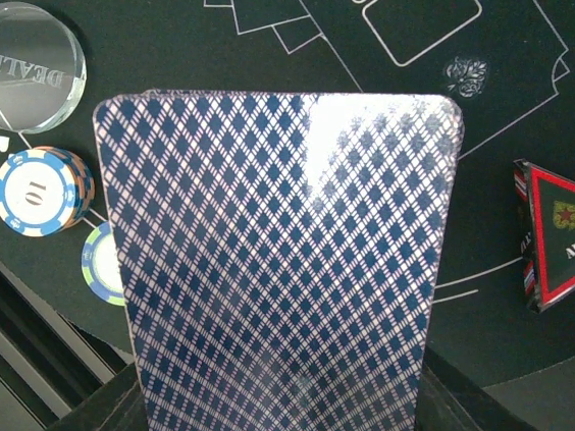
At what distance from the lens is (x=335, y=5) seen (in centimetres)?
18.6

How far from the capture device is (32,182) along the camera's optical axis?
0.177 m

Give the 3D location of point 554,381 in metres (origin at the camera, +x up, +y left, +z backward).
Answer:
(-0.078, -0.126, -0.189)

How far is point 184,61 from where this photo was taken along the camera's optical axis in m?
0.190

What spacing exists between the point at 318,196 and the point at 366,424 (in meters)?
0.048

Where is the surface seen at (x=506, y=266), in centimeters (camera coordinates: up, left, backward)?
(-2.4, -10.2, -18.7)

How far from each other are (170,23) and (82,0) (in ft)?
0.151

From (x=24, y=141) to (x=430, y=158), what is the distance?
0.204 m

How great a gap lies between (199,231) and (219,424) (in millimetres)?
41

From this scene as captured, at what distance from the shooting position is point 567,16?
0.183 metres

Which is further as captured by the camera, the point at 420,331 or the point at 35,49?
the point at 35,49

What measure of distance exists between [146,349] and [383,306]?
0.143 feet

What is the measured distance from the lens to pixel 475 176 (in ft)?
0.612

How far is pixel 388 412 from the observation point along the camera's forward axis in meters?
0.079

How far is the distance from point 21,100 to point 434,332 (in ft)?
0.746

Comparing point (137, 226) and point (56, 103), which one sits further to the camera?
point (56, 103)

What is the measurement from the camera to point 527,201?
0.582ft

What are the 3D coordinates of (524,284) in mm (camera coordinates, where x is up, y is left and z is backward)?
(-32, -109, -186)

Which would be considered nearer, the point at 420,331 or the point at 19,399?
the point at 420,331

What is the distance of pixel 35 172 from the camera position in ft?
0.582

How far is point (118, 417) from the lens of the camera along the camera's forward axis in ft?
0.199
